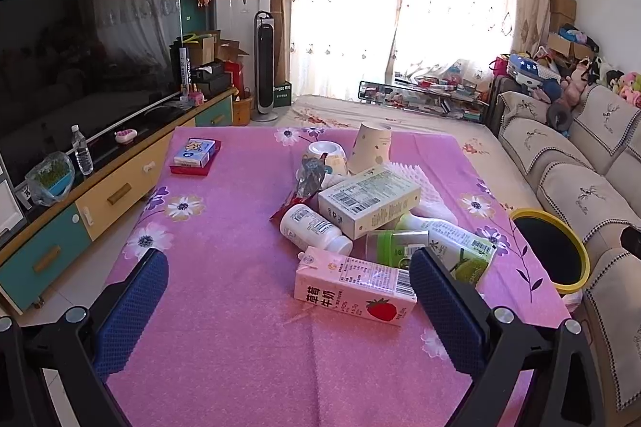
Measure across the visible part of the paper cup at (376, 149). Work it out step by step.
True span ≈ 6.0 cm
Opposite edges: (354, 146), (389, 151)
Span in pixels = √((389 − 354)² + (151 − 146)²) = 35 px
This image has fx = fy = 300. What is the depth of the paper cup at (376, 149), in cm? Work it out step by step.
Distance from the camera = focal length × true span / span in pixels = 300 × 6.0 / 35 = 51.4 cm
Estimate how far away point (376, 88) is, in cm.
267.2
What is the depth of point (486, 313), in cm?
6.4
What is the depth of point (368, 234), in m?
0.32
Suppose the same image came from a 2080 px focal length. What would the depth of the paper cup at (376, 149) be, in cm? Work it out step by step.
Distance from the camera = focal length × true span / span in pixels = 2080 × 6.0 / 35 = 356.6 cm
